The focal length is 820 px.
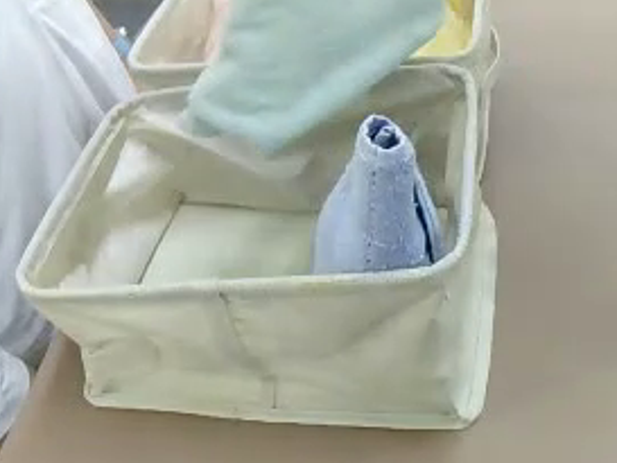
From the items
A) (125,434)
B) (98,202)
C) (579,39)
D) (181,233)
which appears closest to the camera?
(125,434)

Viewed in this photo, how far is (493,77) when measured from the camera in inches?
28.64

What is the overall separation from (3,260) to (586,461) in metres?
0.515

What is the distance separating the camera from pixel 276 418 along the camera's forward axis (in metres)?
0.524

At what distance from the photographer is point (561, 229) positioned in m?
0.623

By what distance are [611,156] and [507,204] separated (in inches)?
4.49

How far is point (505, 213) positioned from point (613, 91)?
8.46 inches

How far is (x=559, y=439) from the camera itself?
0.485m

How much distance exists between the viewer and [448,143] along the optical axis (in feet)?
1.999

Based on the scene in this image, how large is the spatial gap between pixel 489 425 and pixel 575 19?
0.545 meters

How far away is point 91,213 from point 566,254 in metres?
0.359

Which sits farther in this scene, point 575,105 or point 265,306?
point 575,105

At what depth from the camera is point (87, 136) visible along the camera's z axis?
2.550 ft

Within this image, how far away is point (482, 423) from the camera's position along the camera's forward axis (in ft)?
1.649

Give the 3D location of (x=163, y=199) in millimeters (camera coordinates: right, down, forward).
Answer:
(-120, -28, 678)

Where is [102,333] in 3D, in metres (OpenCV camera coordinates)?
(-0.130, 0.062, 0.502)

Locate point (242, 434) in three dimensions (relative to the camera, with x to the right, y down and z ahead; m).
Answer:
(-0.044, 0.132, 0.523)

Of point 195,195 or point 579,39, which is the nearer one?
point 195,195

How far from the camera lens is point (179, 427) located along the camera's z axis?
535 mm

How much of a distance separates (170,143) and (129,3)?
2.428 feet

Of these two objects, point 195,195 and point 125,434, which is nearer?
point 125,434

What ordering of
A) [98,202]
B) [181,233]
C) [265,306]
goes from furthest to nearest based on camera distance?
[181,233]
[98,202]
[265,306]

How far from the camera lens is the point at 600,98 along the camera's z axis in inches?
29.50
